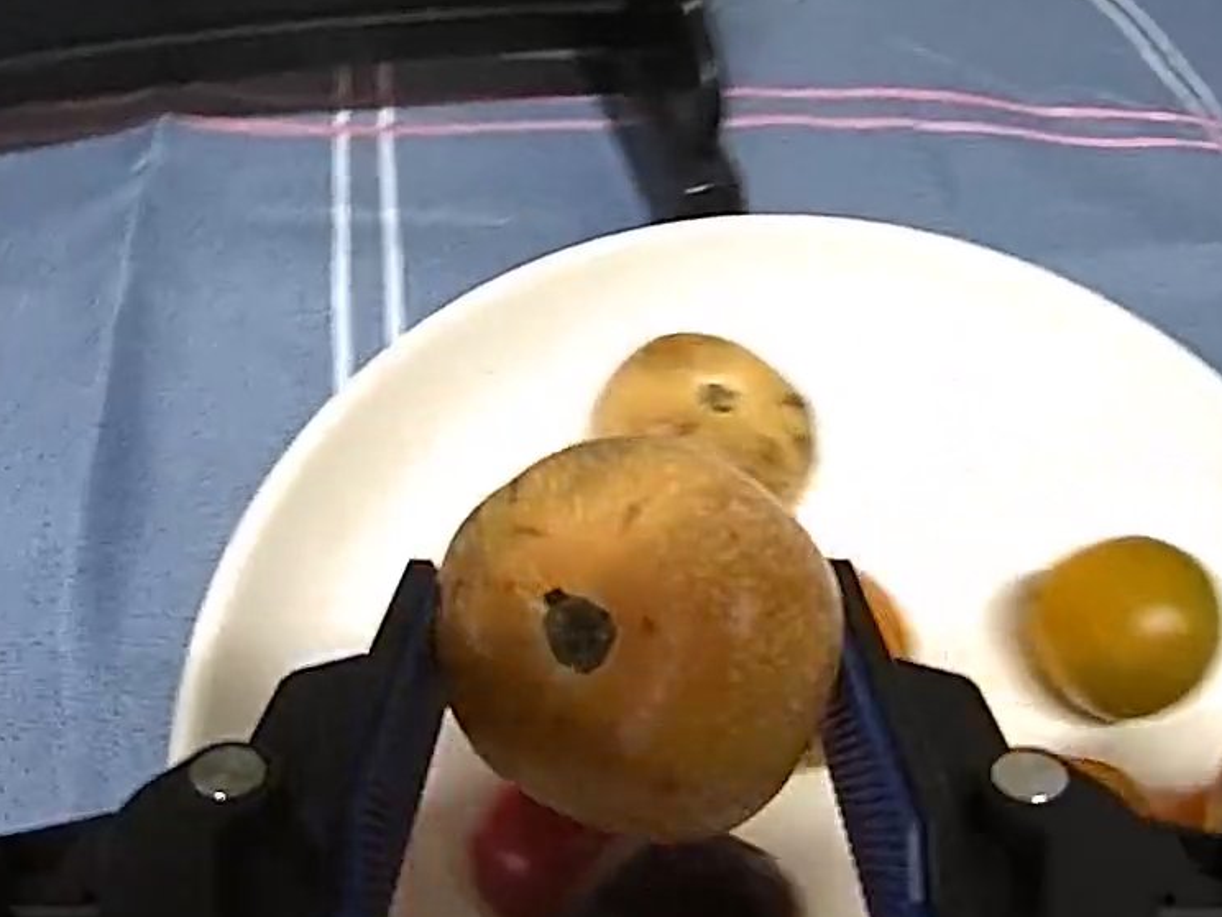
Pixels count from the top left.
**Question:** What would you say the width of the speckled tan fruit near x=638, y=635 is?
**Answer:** 4.3 centimeters

